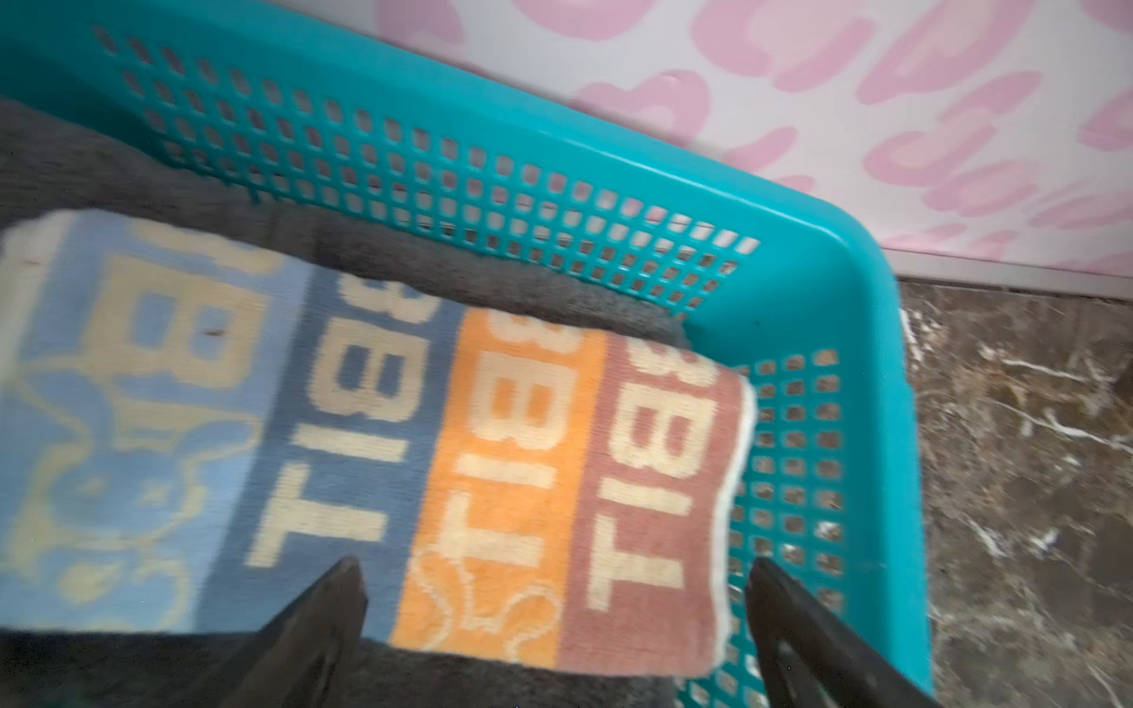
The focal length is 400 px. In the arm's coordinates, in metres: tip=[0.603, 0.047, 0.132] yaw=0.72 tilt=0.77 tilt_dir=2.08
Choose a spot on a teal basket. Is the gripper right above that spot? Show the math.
Teal basket: at (257, 97)
Where the gripper would land: (515, 542)
Error right in the picture ≈ -0.098 m
Error up in the picture ≈ 0.145 m
Picture right, in the arm's axes = (cos(yaw), sin(yaw)) = (cos(0.72), sin(0.72)) = (0.752, 0.659)
Picture up, in the arm's axes = (-sin(yaw), cos(yaw)) = (-0.659, 0.752)
Move = error right × picture right + error up × picture up = -0.098 × (0.752, 0.659) + 0.145 × (-0.659, 0.752) = (-0.169, 0.044) m
Goal = tip + move = (0.603, 0.047) + (-0.169, 0.044) = (0.434, 0.091) m
Length of the move = √((-0.169)² + 0.044²) = 0.175 m
Lined up (within 0.02 m)? 0.175 ≥ 0.02, so no
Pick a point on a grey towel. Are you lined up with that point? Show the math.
Grey towel: at (92, 667)
Where the gripper would land: (515, 542)
Error right in the picture ≈ -0.138 m
Error up in the picture ≈ -0.033 m
Picture right, in the arm's axes = (cos(yaw), sin(yaw)) = (cos(0.72), sin(0.72)) = (0.752, 0.659)
Picture up, in the arm's axes = (-sin(yaw), cos(yaw)) = (-0.659, 0.752)
Move = error right × picture right + error up × picture up = -0.138 × (0.752, 0.659) + (-0.033) × (-0.659, 0.752) = (-0.082, -0.116) m
Goal = tip + move = (0.603, 0.047) + (-0.082, -0.116) = (0.521, -0.069) m
Length of the move = √((-0.082)² + (-0.116)²) = 0.142 m
Lined up (within 0.02 m)? 0.142 ≥ 0.02, so no
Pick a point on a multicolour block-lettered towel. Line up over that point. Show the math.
Multicolour block-lettered towel: at (261, 416)
Where the gripper would land: (515, 542)
Error right in the picture ≈ -0.089 m
Error up in the picture ≈ 0.042 m
Picture right, in the arm's axes = (cos(yaw), sin(yaw)) = (cos(0.72), sin(0.72)) = (0.752, 0.659)
Picture up, in the arm's axes = (-sin(yaw), cos(yaw)) = (-0.659, 0.752)
Move = error right × picture right + error up × picture up = -0.089 × (0.752, 0.659) + 0.042 × (-0.659, 0.752) = (-0.095, -0.027) m
Goal = tip + move = (0.603, 0.047) + (-0.095, -0.027) = (0.508, 0.020) m
Length of the move = √((-0.095)² + (-0.027)²) = 0.099 m
Lined up before moving (within 0.02 m)? 0.099 ≥ 0.02, so no
